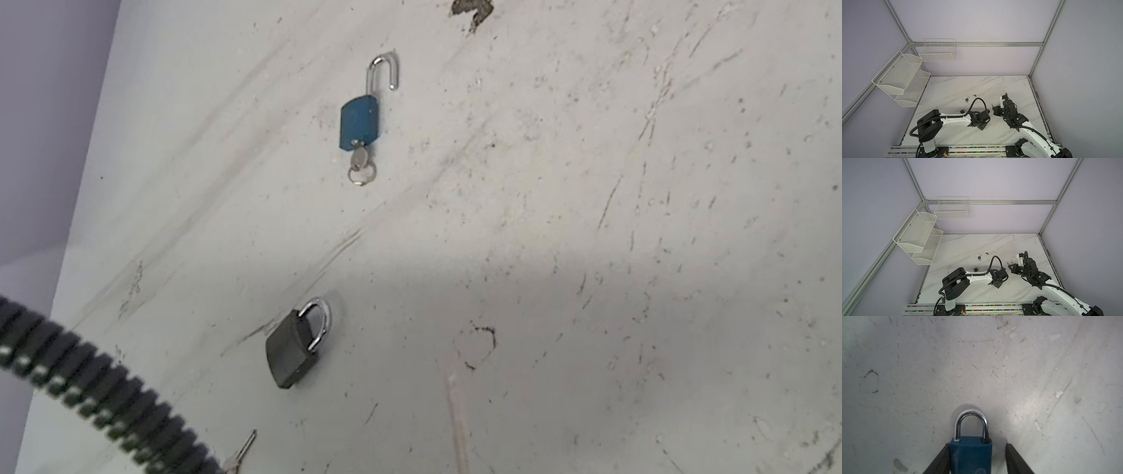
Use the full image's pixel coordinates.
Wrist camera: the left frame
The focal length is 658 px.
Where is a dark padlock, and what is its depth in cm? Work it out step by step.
Position in the image: (293, 346)
Edges: (269, 371), (331, 310)
Size in pixels = sqrt((331 - 269)^2 + (371 - 310)^2) = 87 px
Real size ≈ 4.7 cm
Depth = focal length * real size / size in pixels = 658 * 4.7 / 87 = 35.5 cm
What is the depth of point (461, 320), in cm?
30.7
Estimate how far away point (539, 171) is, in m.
0.298
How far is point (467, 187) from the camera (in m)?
0.323
